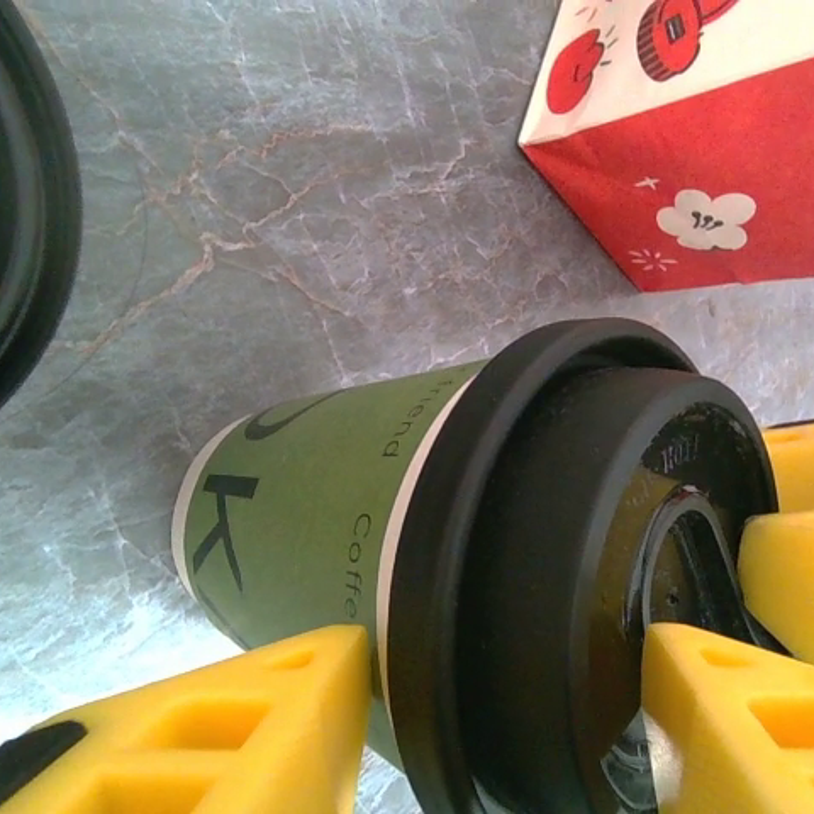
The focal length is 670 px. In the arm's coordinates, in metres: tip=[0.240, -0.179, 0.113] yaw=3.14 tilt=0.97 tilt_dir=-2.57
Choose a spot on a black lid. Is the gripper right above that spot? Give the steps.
Black lid: at (19, 161)
Going straight down, the gripper lands at: (503, 655)
Offset right in the picture ≈ -0.044 m
Offset up in the picture ≈ 0.071 m
Picture right, in the arm's axes = (cos(yaw), sin(yaw)) = (cos(3.14), sin(3.14)) = (-1.000, 0.002)
Picture up, in the arm's axes = (-sin(yaw), cos(yaw)) = (-0.002, -1.000)
Move = offset right × picture right + offset up × picture up = -0.044 × (-1.000, 0.002) + 0.071 × (-0.002, -1.000) = (0.044, -0.071) m
Goal = tip + move = (0.240, -0.179) + (0.044, -0.071) = (0.284, -0.250) m
Distance to move = √(0.044² + (-0.071)²) = 0.084 m
Lined up (within 0.02 m)? 0.084 ≥ 0.02, so no
